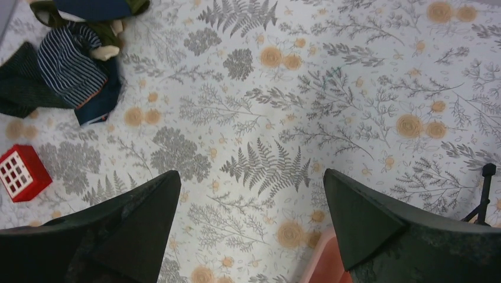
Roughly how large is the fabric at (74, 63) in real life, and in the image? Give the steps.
True span ≈ 13.2 cm
Edges: (50, 32), (98, 92)
Span in the image = √((98 − 50)² + (92 − 32)²) = 77 px
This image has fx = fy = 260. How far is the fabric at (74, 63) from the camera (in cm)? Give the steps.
Depth = focal length × true span / span in the image = 260 × 13.2 / 77 = 44.6 cm
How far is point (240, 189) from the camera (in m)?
0.448
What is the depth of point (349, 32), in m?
0.448
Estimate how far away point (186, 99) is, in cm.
48.3
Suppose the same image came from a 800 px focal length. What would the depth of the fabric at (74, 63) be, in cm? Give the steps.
Depth = focal length × true span / span in the image = 800 × 13.2 / 77 = 137.1 cm
